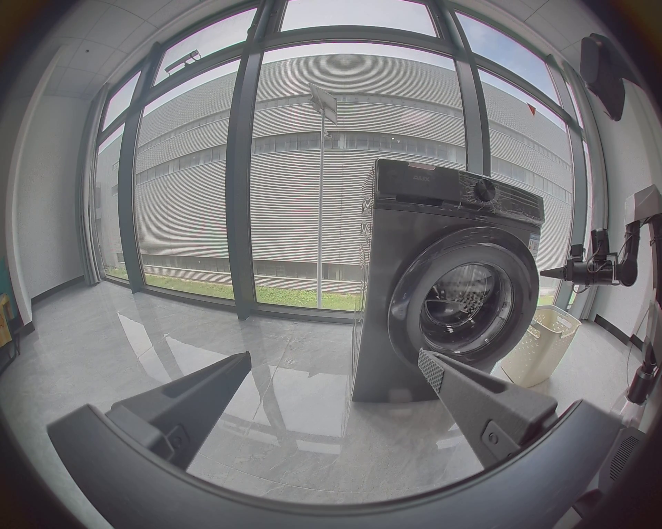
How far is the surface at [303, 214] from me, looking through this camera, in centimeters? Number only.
108.0
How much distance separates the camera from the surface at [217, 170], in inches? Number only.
40.5
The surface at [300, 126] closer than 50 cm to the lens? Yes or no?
no
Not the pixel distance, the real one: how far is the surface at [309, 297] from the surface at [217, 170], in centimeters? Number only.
110.8
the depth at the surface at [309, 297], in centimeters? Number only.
122.3
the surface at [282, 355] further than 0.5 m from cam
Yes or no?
yes
